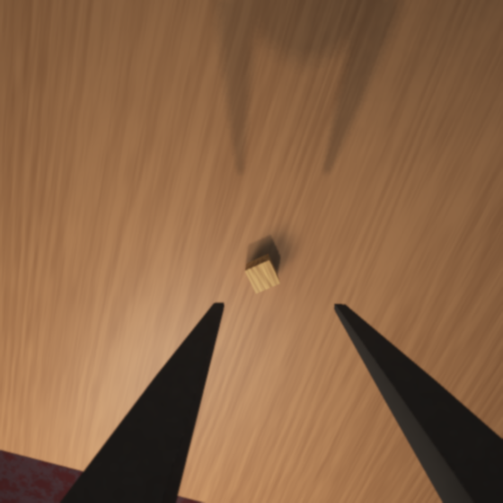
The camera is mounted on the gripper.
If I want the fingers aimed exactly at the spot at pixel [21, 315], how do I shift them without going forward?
left by 25.4 cm, down by 6.3 cm
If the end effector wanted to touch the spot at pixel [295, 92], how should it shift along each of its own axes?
right by 1.7 cm, up by 13.9 cm, forward by 9.9 cm
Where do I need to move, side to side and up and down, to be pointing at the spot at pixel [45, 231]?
left by 21.1 cm, up by 2.4 cm
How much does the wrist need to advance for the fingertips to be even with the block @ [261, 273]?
7.2 cm
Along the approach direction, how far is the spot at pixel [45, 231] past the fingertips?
9.6 cm
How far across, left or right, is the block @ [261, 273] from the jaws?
left by 0.8 cm
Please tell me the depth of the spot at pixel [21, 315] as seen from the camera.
25.6 cm
